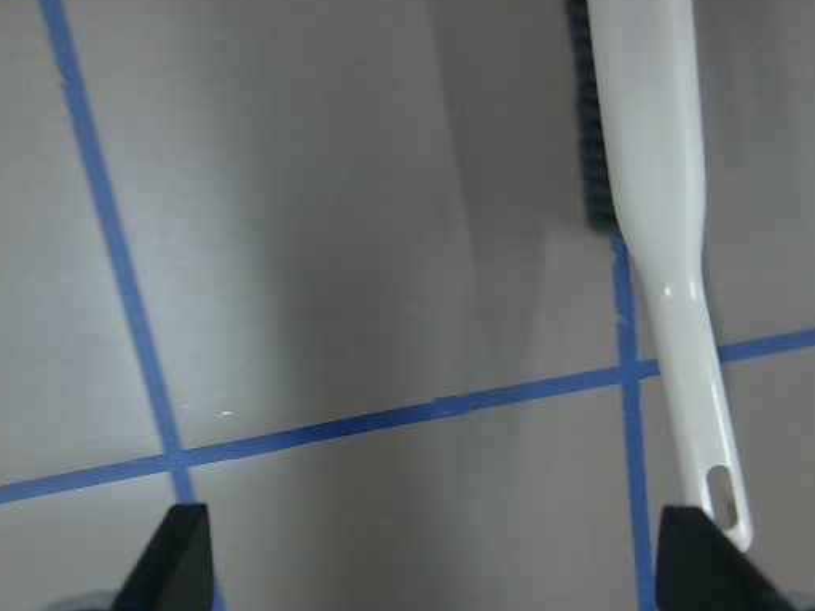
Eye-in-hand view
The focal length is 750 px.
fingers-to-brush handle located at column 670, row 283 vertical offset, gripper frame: 0.031m up
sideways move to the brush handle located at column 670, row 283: 0.106m right
